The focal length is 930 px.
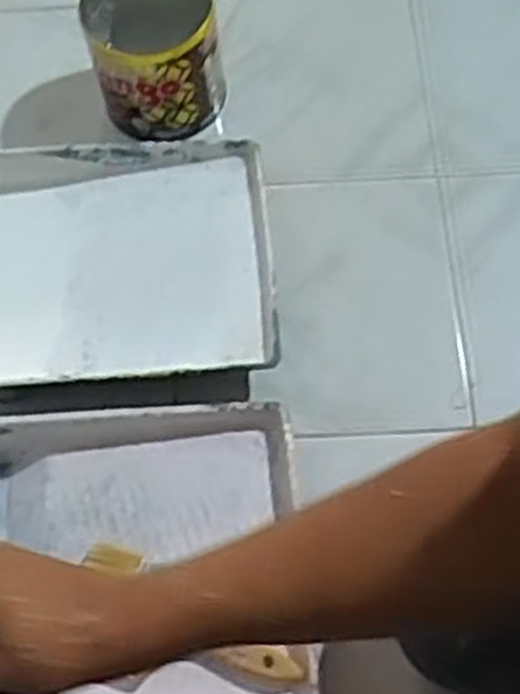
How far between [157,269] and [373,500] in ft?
1.927

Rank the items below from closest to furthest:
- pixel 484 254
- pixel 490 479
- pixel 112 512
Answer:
pixel 490 479 → pixel 112 512 → pixel 484 254

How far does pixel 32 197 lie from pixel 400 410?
500mm

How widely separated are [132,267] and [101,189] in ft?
0.387

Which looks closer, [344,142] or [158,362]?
[158,362]

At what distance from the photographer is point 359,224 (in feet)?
3.625

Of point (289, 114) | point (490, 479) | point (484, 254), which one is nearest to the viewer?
point (490, 479)

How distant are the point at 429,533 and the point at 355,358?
20.99 inches

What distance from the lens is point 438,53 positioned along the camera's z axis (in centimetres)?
123.5

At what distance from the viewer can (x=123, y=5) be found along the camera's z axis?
115.8cm

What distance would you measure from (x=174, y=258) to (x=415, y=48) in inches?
18.37

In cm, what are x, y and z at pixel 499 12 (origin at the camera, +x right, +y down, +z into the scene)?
(33.4, -46.6, 127.3)

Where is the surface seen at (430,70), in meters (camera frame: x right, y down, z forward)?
(0.228, -0.367, 1.222)

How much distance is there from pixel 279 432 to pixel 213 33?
47.4cm

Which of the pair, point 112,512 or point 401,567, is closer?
point 401,567

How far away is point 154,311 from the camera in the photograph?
103.1 centimetres

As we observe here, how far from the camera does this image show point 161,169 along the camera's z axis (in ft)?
3.587

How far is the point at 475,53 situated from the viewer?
49.54 inches

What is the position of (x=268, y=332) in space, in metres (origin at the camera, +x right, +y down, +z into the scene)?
(0.008, -0.015, 0.975)

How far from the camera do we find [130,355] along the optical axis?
1.016 meters

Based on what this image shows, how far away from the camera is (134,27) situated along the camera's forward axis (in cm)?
119.9

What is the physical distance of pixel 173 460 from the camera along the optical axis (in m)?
0.967
